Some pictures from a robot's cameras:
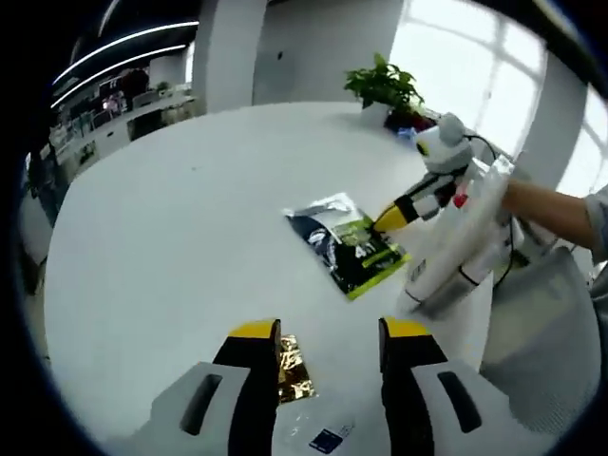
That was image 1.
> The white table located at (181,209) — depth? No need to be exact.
10 inches
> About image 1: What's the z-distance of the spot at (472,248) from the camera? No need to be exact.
5 inches
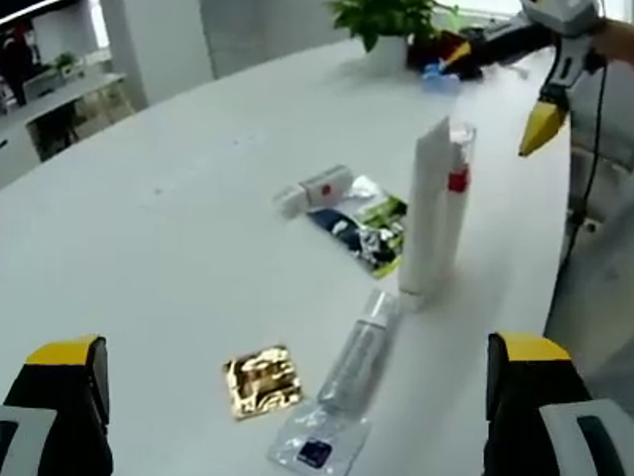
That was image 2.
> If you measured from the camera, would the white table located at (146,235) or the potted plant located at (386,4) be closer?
The white table
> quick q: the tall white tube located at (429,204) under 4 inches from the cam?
No
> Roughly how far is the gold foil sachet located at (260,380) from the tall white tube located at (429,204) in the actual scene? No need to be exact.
8 inches
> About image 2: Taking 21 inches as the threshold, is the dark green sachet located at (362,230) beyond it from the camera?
No
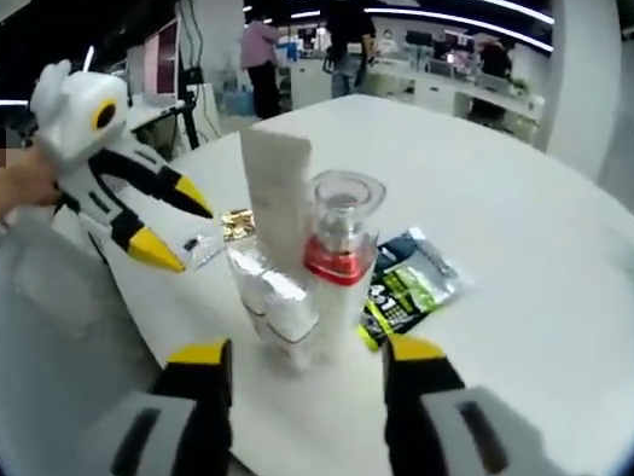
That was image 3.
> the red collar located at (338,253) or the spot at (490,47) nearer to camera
The red collar located at (338,253)
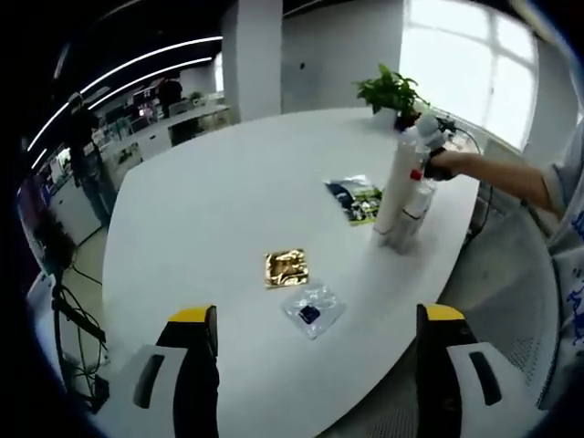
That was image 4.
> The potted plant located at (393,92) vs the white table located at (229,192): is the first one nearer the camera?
No
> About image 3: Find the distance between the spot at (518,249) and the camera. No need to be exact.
12 inches
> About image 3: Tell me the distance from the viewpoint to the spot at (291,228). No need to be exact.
6 inches
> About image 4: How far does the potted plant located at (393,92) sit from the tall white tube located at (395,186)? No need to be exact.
35 inches
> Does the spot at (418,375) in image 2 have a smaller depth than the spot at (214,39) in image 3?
Yes
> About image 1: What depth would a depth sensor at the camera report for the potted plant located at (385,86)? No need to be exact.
26 inches
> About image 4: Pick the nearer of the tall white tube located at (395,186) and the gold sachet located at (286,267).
The tall white tube
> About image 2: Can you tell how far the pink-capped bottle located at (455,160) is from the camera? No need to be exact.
10 inches
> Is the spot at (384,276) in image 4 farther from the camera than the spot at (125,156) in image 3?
Yes
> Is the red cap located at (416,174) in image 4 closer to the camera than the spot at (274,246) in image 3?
No
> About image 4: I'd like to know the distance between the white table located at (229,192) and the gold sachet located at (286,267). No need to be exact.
10 inches
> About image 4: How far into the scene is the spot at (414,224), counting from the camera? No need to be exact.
10 inches
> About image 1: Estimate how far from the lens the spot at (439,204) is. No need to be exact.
9 inches
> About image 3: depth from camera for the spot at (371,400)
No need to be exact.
7 inches
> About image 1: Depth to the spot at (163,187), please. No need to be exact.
11 inches
